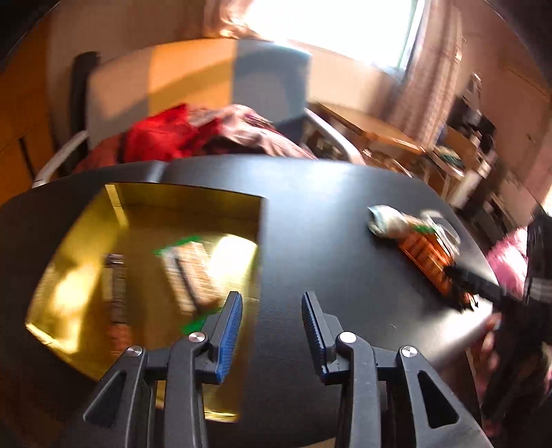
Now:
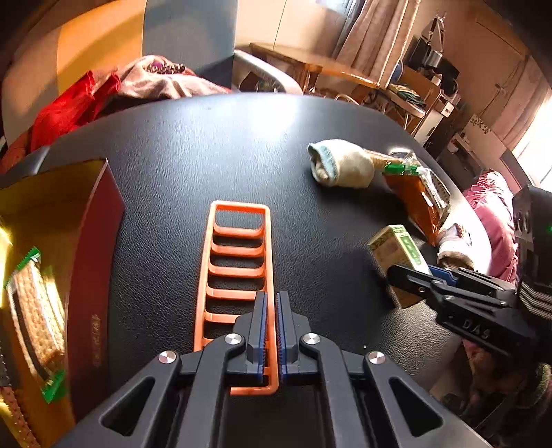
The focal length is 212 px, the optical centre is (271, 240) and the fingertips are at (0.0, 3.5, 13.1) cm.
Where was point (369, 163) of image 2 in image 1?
[405, 224]
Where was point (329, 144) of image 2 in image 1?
[380, 208]
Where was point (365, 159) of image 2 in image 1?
[402, 221]
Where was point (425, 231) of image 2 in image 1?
[433, 280]
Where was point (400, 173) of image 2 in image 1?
[423, 233]
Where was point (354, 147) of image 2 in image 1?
[396, 212]
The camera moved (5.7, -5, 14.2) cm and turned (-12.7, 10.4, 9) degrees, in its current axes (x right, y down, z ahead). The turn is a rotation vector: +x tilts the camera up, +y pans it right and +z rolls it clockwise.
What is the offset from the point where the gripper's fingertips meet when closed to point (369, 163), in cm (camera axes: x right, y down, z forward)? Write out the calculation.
Match in image 1: (405, 224)
Lens distortion: too large to triangulate
Depth ~ 22.4 cm
Right of the camera ~ 11.8 cm
Down from the camera ~ -9.2 cm
Offset = (right, down, depth) - fingertips = (11.8, -9.2, 22.4) - (0.0, 3.5, 13.1) = (11.8, -12.7, 9.3) cm
Between the fingers? no
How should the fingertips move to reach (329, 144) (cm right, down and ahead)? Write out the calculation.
Match in image 1: (380, 208)
Lens distortion: too large to triangulate
Depth ~ 23.1 cm
Right of the camera ~ 7.0 cm
Down from the camera ~ -11.6 cm
Offset = (right, down, depth) - fingertips = (7.0, -11.6, 23.1) - (0.0, 3.5, 13.1) = (7.0, -15.1, 10.0) cm
Between the fingers? no
